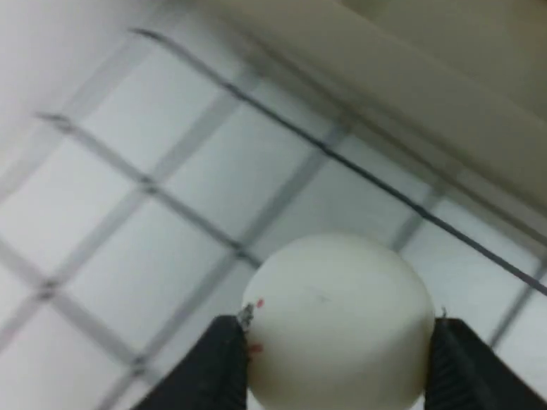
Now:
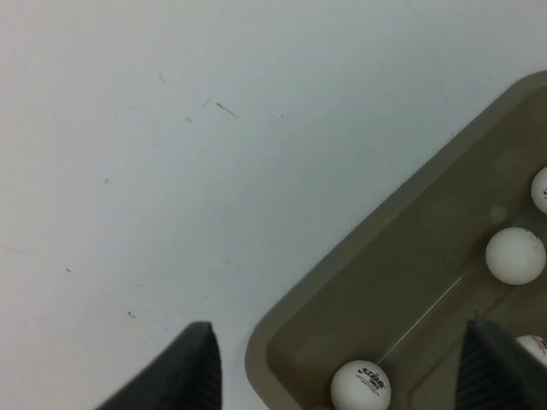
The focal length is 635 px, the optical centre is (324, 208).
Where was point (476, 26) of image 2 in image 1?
out of view
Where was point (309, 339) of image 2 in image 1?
out of view
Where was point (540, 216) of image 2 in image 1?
out of view
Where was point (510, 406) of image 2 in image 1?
on the gripper
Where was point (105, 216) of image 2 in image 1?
out of view
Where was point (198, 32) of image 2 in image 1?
out of view
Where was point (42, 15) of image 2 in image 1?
out of view
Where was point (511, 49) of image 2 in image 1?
out of view
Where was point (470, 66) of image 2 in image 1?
out of view
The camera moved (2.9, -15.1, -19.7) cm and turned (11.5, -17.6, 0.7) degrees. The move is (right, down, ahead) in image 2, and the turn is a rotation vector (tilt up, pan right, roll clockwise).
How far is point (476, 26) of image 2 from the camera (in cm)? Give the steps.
In image 1: out of view, so can't triangulate
Depth by eye ≈ 39.6 cm
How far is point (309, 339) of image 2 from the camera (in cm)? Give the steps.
In image 1: out of view, so can't triangulate
Depth by eye ≈ 40.7 cm
